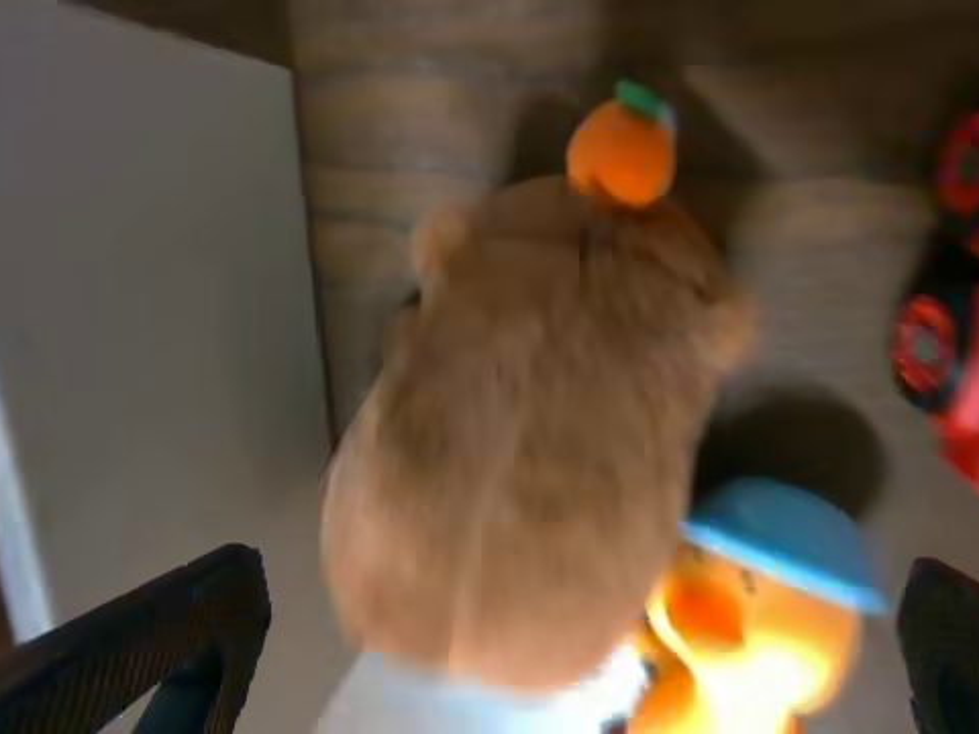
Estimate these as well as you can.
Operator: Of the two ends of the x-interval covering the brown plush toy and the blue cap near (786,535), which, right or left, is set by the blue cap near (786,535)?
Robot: right
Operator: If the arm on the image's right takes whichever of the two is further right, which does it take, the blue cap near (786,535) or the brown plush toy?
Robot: the blue cap
